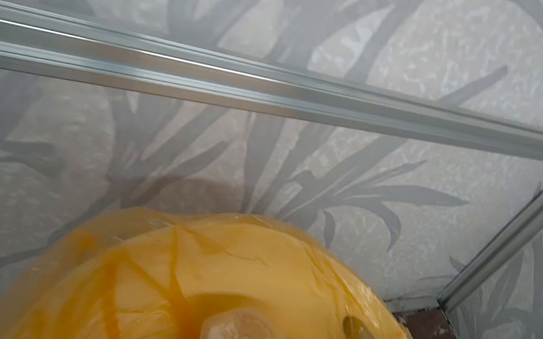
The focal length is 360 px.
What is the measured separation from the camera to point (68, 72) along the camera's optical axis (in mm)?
244

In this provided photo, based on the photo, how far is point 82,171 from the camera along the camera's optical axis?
33.6 centimetres

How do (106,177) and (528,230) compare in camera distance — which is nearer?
(106,177)

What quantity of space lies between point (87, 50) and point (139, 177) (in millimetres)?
137

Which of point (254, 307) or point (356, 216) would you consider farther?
point (356, 216)

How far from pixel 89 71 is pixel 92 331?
17.1cm

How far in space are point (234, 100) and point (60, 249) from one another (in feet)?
0.487

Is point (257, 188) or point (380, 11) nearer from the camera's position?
point (380, 11)

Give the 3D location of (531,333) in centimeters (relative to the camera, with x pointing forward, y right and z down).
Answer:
(58.3, 46.0, 27.1)

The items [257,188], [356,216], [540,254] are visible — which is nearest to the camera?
[257,188]

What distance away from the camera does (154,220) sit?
10.04 inches

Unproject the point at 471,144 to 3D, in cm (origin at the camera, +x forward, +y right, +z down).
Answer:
(39.4, 23.4, -2.7)

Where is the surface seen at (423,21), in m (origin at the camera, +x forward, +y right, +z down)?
(0.311, 0.138, -0.125)

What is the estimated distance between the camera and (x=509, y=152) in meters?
0.428

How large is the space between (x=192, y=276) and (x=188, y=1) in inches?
7.85

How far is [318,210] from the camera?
0.457 metres

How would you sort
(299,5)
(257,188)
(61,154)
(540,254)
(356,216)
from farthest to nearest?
(540,254)
(356,216)
(257,188)
(61,154)
(299,5)

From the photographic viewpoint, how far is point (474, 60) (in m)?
0.353

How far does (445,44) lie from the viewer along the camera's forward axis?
333 millimetres

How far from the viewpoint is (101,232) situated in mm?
233

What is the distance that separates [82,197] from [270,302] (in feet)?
0.652

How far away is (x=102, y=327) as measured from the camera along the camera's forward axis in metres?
0.279

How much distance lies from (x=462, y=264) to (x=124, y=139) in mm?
653
